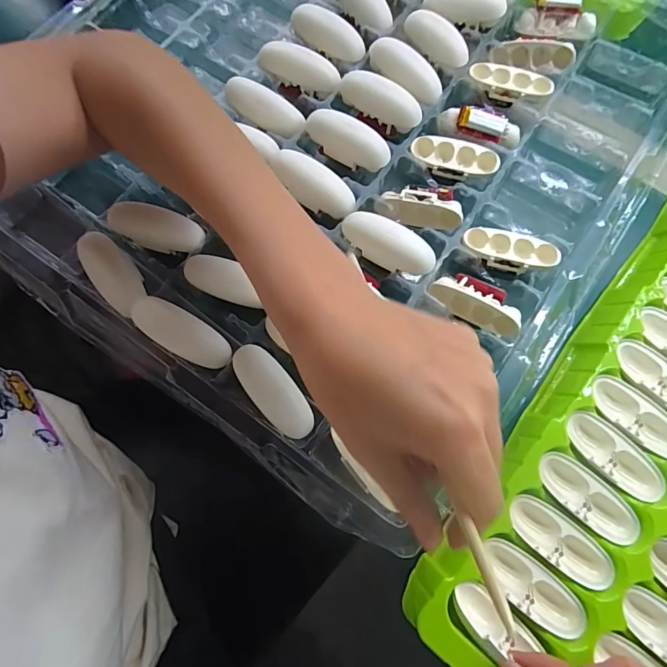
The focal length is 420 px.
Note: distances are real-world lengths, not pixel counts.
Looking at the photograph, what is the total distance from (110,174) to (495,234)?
0.30 metres

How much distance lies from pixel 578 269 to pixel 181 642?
555mm

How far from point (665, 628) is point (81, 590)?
0.33m

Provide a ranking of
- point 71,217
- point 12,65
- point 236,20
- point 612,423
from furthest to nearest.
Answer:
point 236,20, point 71,217, point 612,423, point 12,65

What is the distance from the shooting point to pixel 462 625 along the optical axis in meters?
0.23

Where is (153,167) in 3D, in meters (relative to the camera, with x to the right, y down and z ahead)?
(-0.098, -0.090, 0.230)

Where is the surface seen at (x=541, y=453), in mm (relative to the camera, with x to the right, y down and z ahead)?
(125, 73, 257)

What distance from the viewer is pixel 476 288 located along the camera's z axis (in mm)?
289

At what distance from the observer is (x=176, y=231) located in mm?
289

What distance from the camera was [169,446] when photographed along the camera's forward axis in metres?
0.53

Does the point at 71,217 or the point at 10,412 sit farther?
the point at 71,217

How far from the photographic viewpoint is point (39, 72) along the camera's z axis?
0.731 feet

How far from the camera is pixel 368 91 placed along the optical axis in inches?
12.56

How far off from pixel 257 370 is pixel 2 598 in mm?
162

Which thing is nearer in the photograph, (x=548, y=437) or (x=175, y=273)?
(x=548, y=437)

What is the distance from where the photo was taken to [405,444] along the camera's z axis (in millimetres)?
159

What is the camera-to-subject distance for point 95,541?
25.5 cm

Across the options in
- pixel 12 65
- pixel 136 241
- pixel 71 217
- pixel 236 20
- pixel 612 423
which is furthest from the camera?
pixel 236 20

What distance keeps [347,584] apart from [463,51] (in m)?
1.31

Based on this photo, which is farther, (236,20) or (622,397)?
(236,20)

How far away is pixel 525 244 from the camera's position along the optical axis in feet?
0.98

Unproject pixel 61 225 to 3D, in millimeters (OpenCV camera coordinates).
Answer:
(-213, -84, 333)

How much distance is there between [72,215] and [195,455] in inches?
12.69
